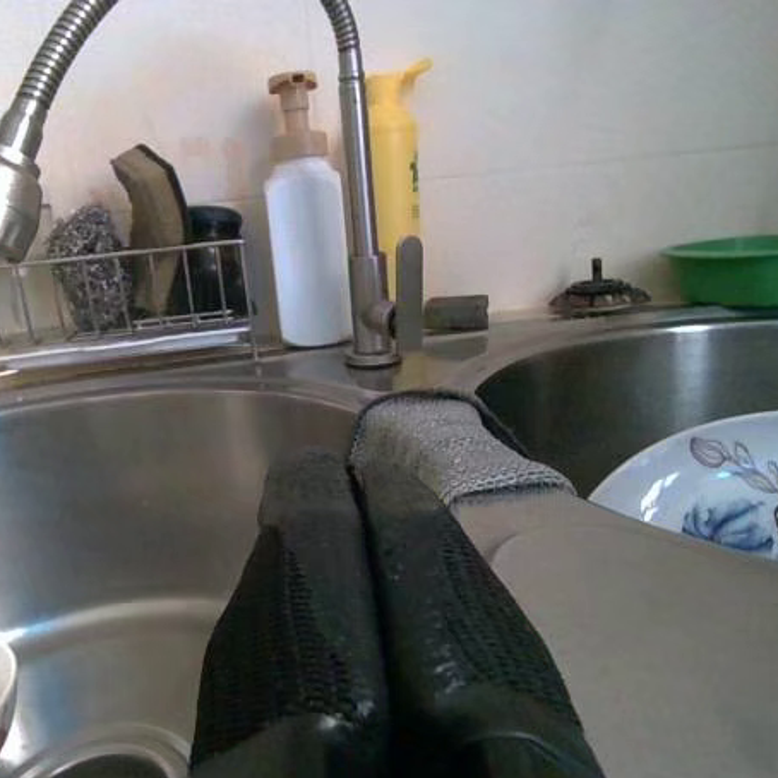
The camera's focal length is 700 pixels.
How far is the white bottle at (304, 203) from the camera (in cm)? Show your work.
Physical size ≈ 19.1 cm
Edges: (291, 72), (319, 345)
Size in the image = √((319 − 291)² + (345 − 72)²) = 274 px
Depth = focal length × physical size / size in the image = 700 × 19.1 / 274 = 48.8 cm
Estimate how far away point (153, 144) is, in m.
0.530
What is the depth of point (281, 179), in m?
0.492
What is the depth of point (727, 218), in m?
0.600
